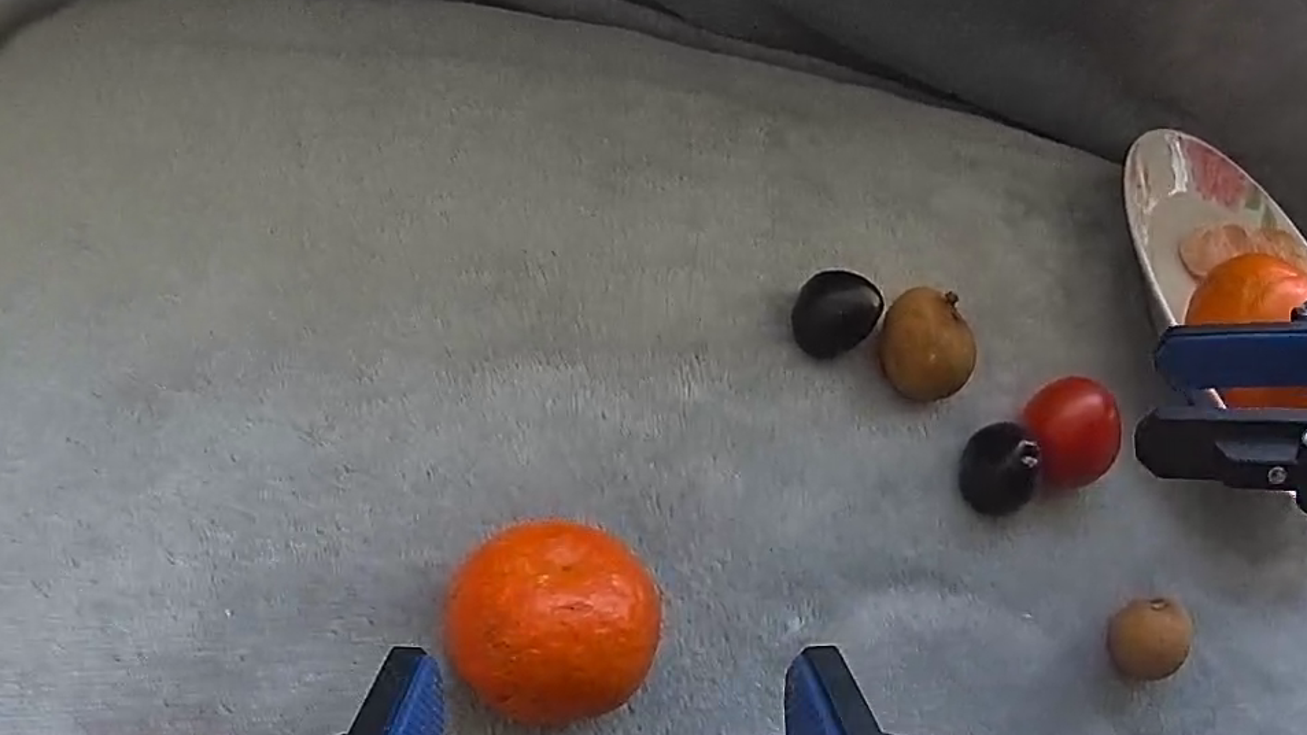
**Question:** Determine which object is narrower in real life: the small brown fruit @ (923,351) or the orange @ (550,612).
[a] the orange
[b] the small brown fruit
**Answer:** [b] the small brown fruit

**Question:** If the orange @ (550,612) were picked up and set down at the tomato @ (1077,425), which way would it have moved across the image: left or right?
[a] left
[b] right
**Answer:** [b] right

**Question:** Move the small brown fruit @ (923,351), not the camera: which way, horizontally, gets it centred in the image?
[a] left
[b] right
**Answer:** [a] left

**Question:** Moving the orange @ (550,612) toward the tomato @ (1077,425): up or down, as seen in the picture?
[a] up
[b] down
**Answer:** [a] up

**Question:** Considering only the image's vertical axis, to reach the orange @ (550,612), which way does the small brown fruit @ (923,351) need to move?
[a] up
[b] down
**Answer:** [b] down

